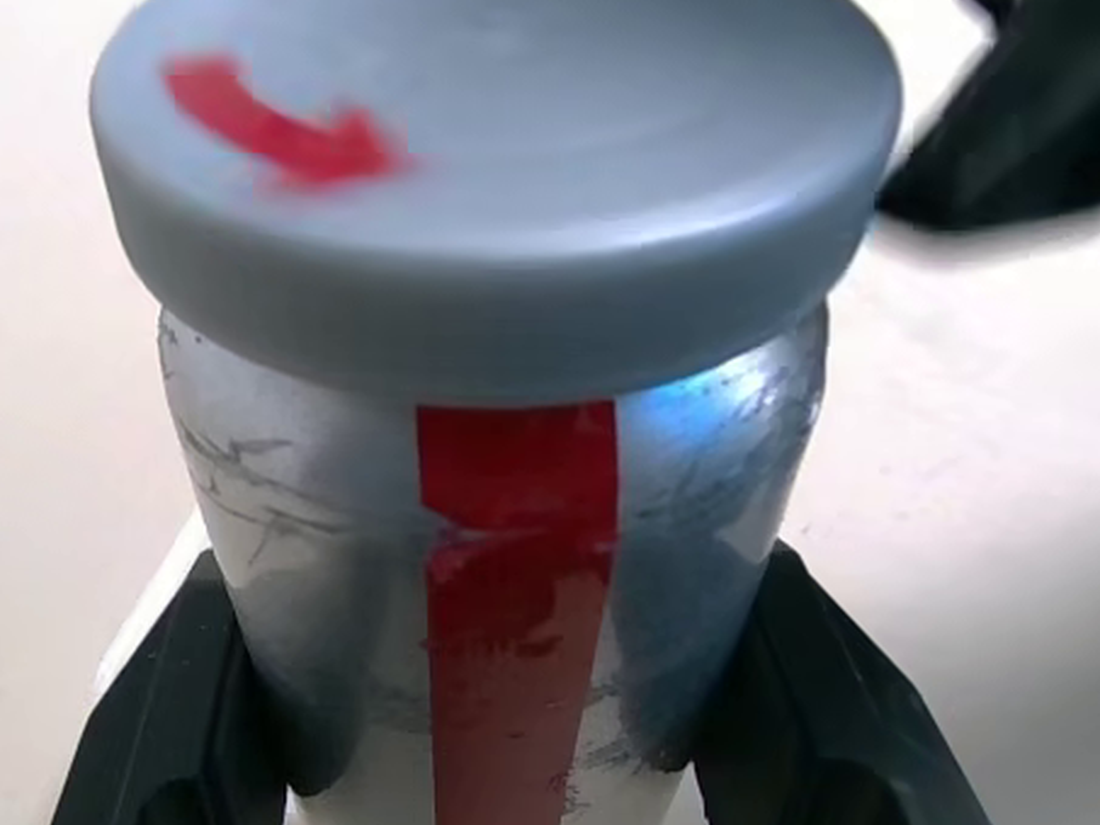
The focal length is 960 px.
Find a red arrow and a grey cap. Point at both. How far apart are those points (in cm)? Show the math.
Red arrow: pixel (346, 149), depth ≈ 6.4 cm
Grey cap: pixel (426, 161), depth ≈ 6.3 cm
Difference in the image plane ≈ 0.5 cm
Depth difference = 6.4 − 6.3 = 0.1 cm
Distance = √(difference in the image plane² + depth difference²) = √(0.5² + 0.1²) = 0.5 cm
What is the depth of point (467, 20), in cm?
7.4
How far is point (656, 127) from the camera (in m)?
0.064
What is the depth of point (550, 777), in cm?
10.0
